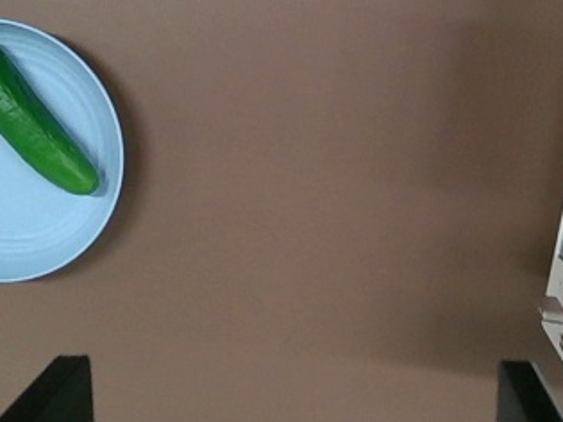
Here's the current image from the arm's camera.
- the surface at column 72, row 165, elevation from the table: 1.3 inches
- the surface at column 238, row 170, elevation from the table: 0.0 inches
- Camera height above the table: 23.4 inches
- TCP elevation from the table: 17.6 inches
